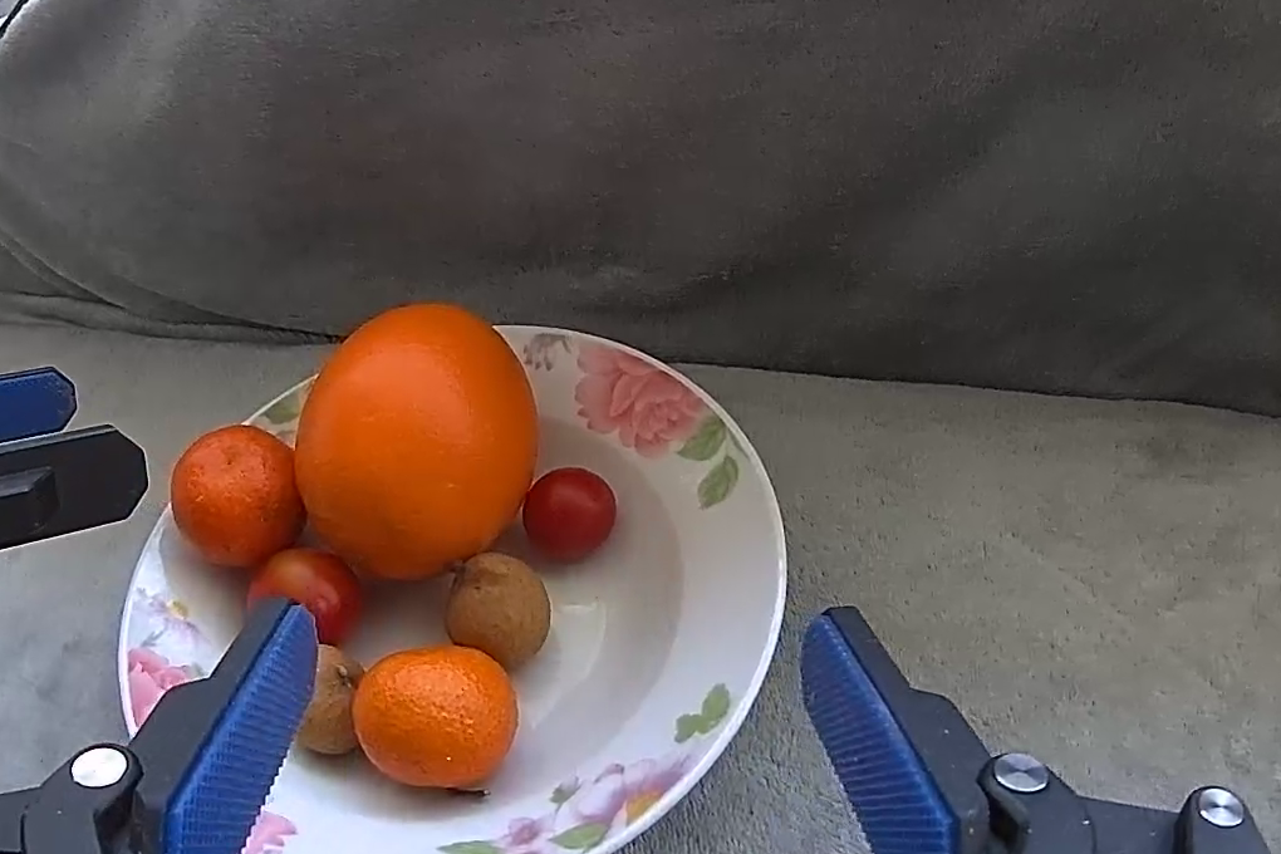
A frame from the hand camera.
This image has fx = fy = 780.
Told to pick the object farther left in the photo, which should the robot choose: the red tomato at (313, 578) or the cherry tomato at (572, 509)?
the red tomato
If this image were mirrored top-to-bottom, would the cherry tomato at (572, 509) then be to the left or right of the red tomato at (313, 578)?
right
